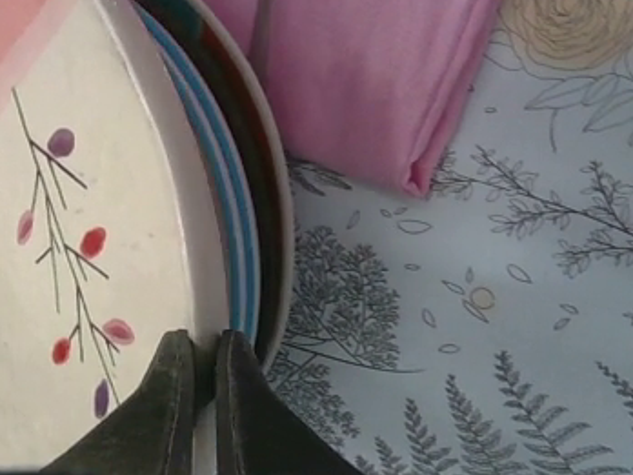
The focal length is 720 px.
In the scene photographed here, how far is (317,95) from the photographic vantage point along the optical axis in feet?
0.772

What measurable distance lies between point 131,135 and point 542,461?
17.1 cm

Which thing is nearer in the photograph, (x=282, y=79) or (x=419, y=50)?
(x=419, y=50)

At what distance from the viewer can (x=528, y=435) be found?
0.245 m

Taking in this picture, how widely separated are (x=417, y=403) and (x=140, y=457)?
18.9cm

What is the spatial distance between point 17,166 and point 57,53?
0.143 feet

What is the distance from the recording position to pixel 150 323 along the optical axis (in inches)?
7.16

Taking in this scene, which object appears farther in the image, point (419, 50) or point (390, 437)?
point (390, 437)

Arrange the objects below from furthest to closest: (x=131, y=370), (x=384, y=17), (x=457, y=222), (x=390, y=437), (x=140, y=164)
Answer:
(x=390, y=437) → (x=457, y=222) → (x=384, y=17) → (x=131, y=370) → (x=140, y=164)

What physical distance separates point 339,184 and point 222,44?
62 millimetres

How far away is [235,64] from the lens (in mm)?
223

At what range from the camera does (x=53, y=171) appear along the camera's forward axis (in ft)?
0.644

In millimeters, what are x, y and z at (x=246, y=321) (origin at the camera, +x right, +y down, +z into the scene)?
(-20, 24, 203)

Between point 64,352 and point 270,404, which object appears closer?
point 270,404

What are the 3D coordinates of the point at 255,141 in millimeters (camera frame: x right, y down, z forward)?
(-19, -30, 224)

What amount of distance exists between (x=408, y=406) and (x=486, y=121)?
0.103m

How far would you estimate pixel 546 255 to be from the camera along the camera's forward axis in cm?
23.0

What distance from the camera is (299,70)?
0.784 ft

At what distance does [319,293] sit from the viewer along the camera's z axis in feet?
0.863

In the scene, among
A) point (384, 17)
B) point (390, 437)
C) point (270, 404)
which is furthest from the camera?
point (390, 437)

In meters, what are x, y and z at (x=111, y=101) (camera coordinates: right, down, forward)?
(-0.051, -0.034, 0.172)

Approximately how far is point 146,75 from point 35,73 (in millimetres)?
69

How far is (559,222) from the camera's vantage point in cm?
22.7
